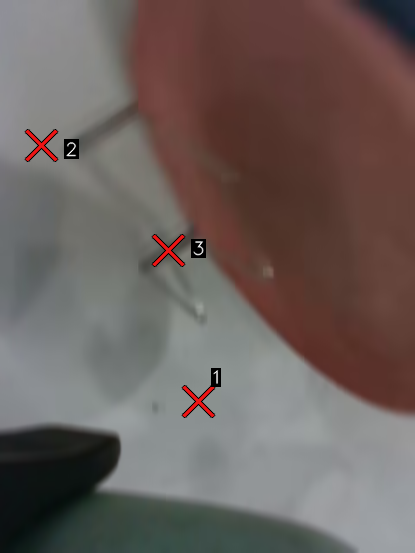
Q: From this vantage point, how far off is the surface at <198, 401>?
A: I'd say 39.2 centimeters.
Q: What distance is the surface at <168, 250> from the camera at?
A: About 33.1 centimeters.
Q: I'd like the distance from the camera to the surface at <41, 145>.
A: It's 27.8 centimeters away.
